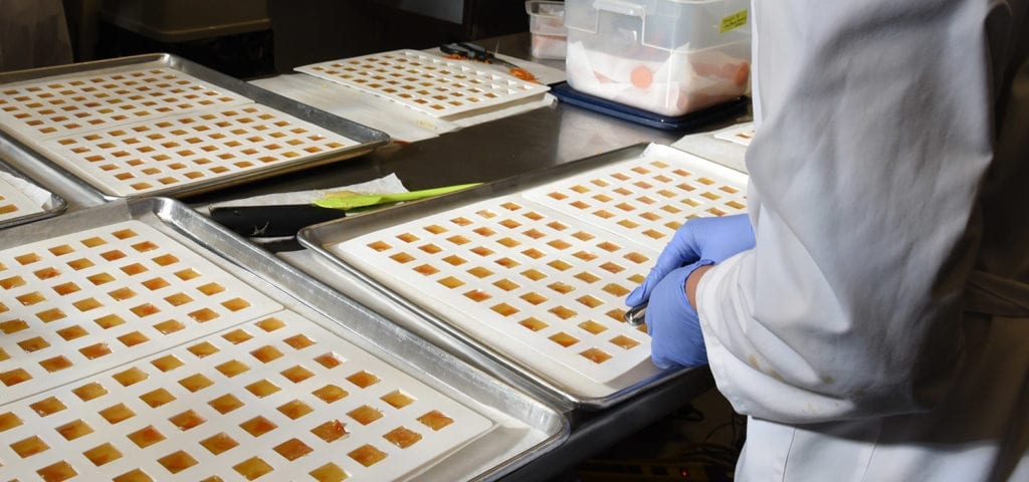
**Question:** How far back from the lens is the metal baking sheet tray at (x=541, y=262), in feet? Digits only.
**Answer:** 6

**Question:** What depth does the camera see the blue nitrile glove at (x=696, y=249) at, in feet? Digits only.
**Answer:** 5

